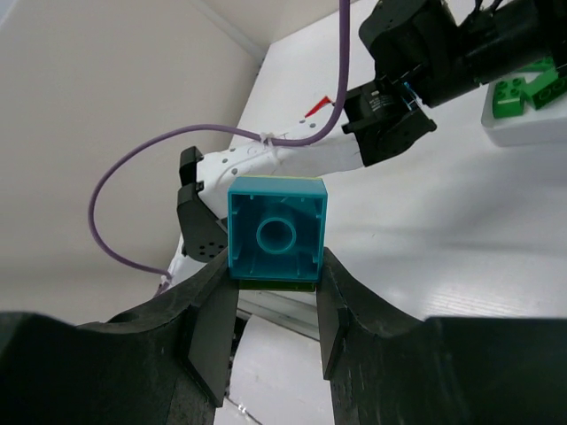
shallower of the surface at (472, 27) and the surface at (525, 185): surface at (472, 27)
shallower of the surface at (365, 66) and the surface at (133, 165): surface at (365, 66)
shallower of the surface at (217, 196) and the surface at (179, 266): surface at (217, 196)
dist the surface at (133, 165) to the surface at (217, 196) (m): 0.614
